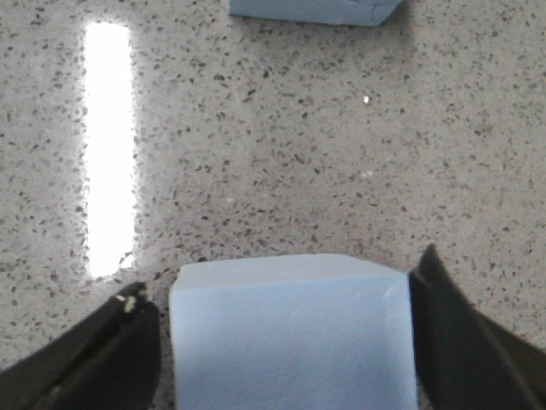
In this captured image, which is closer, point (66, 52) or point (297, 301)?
point (297, 301)

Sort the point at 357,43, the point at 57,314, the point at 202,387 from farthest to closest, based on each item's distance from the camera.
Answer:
the point at 357,43
the point at 57,314
the point at 202,387

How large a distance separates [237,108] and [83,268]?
0.079m

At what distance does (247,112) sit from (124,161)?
48 mm

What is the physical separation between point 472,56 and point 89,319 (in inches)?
6.83

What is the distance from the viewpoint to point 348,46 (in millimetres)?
168

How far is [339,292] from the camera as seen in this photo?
10.2 cm

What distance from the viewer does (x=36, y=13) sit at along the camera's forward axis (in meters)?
0.147

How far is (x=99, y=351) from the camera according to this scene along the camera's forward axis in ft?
0.266

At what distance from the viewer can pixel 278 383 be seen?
0.320 ft

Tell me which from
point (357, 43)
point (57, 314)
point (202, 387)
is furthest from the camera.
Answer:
point (357, 43)

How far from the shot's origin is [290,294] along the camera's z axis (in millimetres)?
100

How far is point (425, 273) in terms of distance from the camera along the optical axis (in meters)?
0.103

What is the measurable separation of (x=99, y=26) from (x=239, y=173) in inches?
2.83

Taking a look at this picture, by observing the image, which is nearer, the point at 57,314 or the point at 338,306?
the point at 338,306

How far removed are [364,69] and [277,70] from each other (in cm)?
3.6

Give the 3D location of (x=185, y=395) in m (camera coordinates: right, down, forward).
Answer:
(-0.019, 0.045, 0.094)

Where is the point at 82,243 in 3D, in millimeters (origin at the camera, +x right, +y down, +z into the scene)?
(-65, 17, 147)

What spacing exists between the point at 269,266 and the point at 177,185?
49 millimetres

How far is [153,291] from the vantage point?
0.150m

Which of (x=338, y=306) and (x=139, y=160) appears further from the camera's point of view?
(x=139, y=160)

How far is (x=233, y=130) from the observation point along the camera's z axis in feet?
0.518

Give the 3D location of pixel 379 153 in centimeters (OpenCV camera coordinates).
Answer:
(4.4, -1.7, 16.8)
